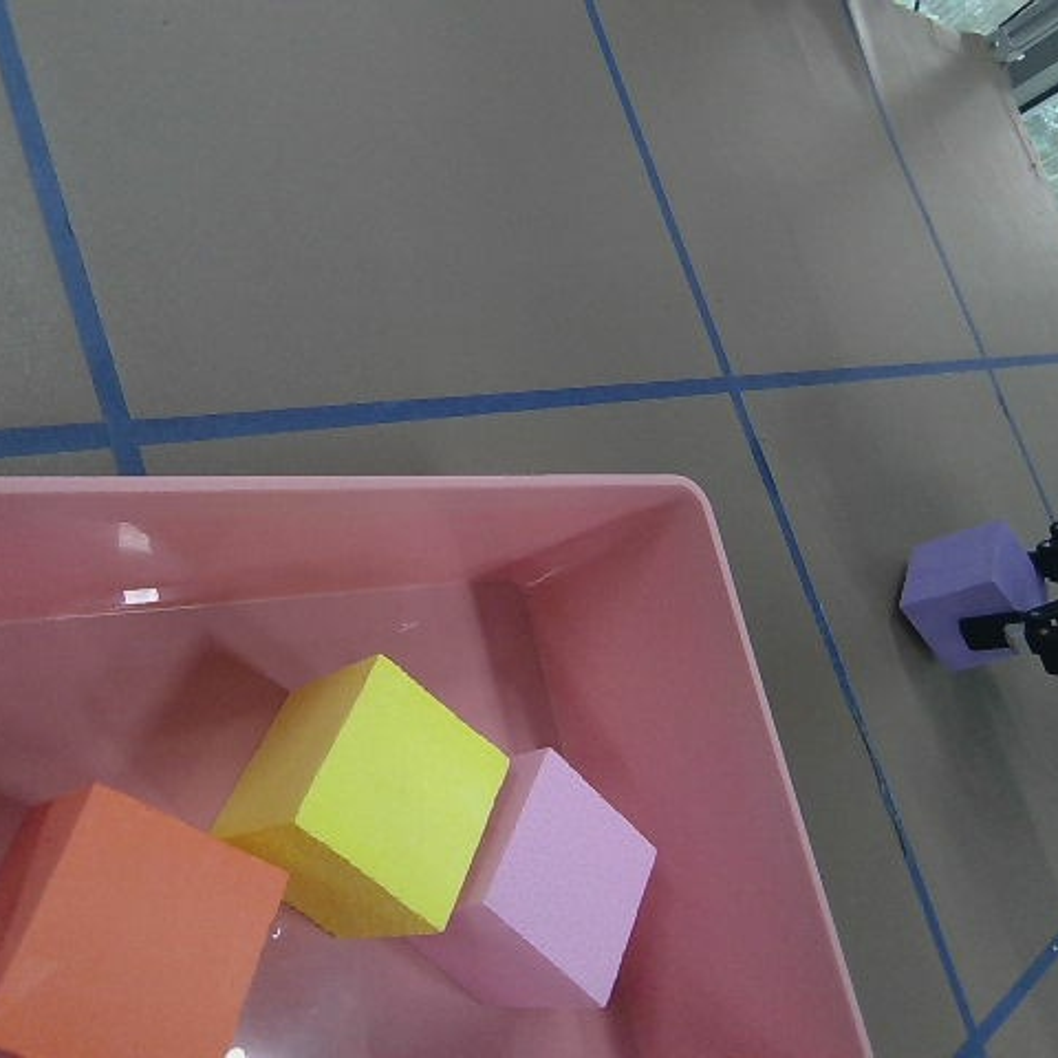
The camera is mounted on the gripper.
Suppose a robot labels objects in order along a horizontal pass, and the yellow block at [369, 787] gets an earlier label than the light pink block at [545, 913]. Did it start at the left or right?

left

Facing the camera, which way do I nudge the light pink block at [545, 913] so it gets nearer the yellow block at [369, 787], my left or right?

right

